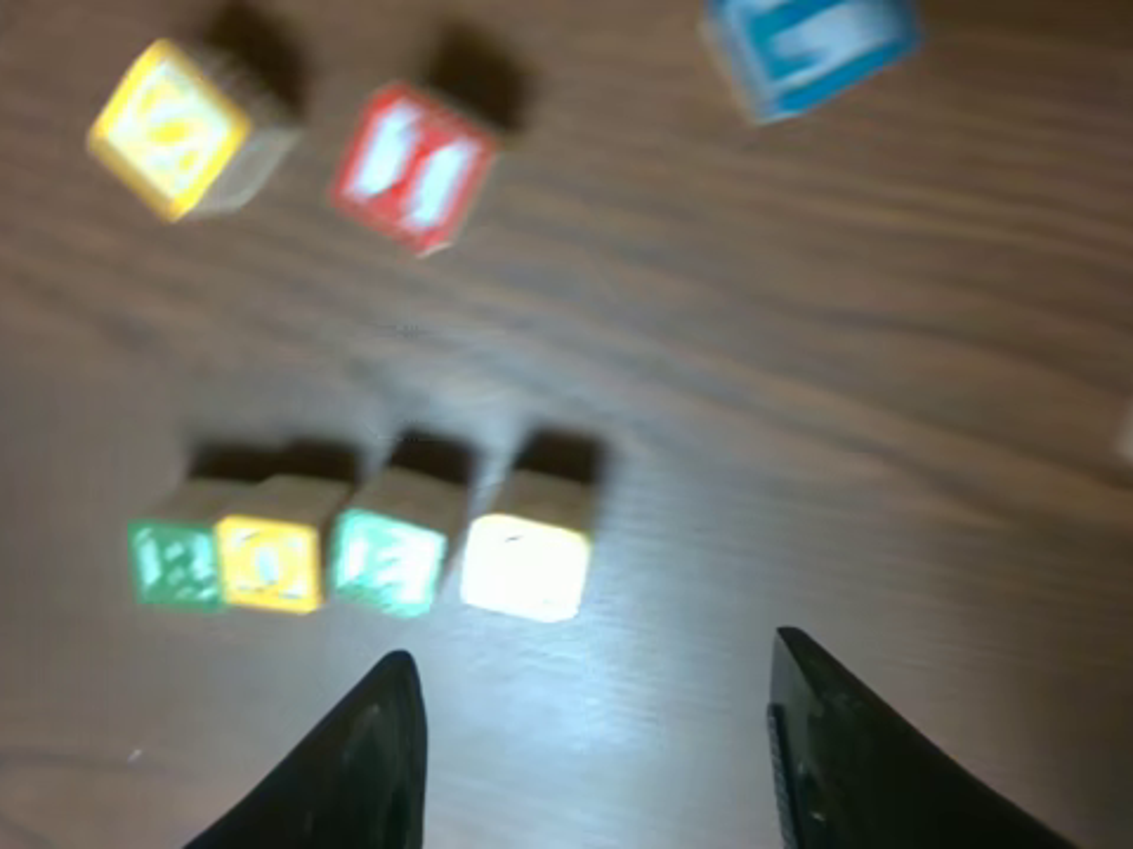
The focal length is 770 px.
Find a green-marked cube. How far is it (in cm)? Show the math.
Position in the image: (388, 553)
Opposite edges: (333, 548), (437, 579)
Size in the image = √((437 − 333)² + (579 − 548)²) = 109 px
Real size ≈ 3.2 cm
Depth = focal length × real size / size in the image = 770 × 3.2 / 109 = 22.6 cm
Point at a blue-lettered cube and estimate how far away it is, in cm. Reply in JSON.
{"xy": [799, 48], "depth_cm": 16.2}
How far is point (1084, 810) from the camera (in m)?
0.256
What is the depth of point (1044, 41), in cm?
18.1
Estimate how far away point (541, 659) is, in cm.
26.4
